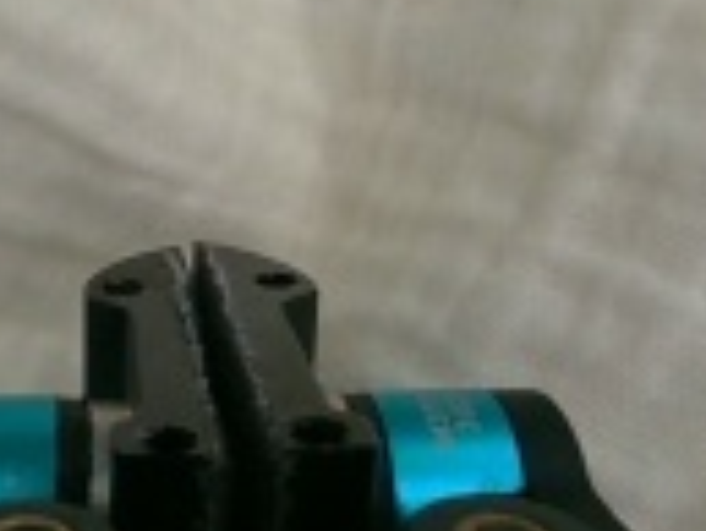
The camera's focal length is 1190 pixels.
Compute the depth of the point at (560, 489) in camera coordinates. Give it in millimeters. -> 85
Estimate how far from the lens the point at (473, 451) is. Give it in millimeters. -> 85
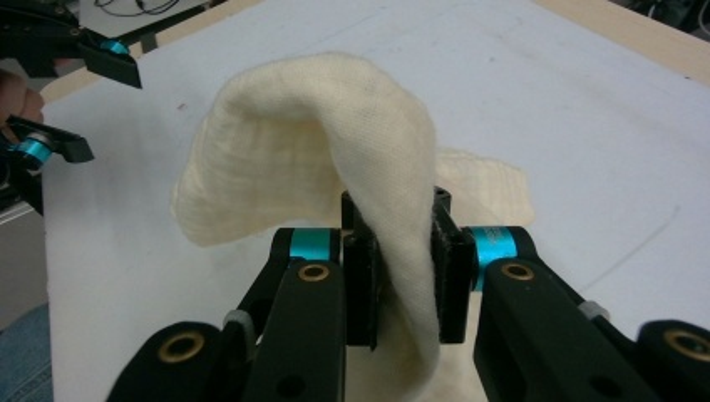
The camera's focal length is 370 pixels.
Compute the depth of the point at (62, 226) in camera coordinates. Give it in millimeters. -> 303
Estimate how far from the lens the point at (588, 297) is. Give it in millimeters. -> 207
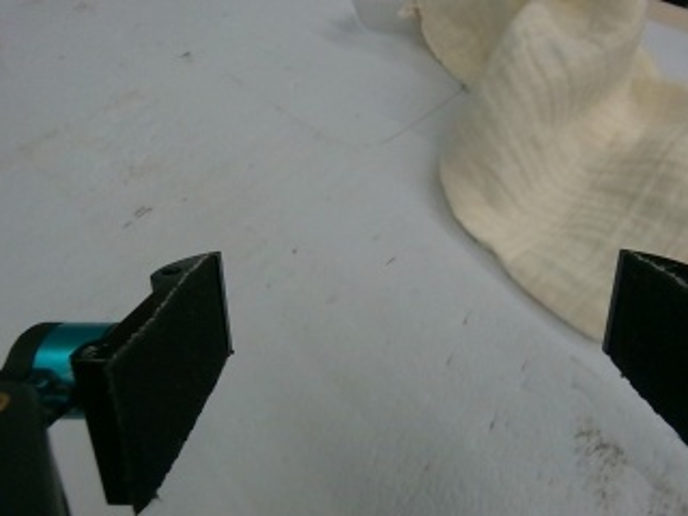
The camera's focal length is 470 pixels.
Compute the depth of the point at (220, 486) in camera coordinates. Give it in millimeters. -> 156
Estimate how far from the lens the cloth at (590, 151) is. Give it in millimeters. -> 220
